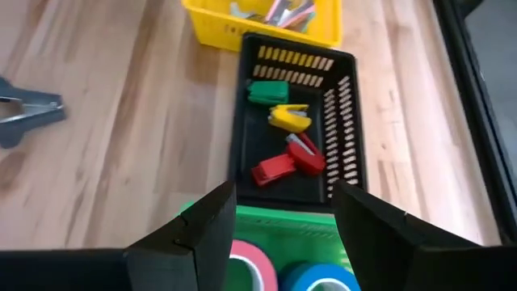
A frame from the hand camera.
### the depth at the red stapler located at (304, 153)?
24.4 cm

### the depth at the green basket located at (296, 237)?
23.2 cm

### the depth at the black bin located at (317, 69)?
26.6 cm

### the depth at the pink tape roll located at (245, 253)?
17.2 cm

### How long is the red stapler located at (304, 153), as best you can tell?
4.5 cm

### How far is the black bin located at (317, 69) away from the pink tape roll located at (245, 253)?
18.8 cm

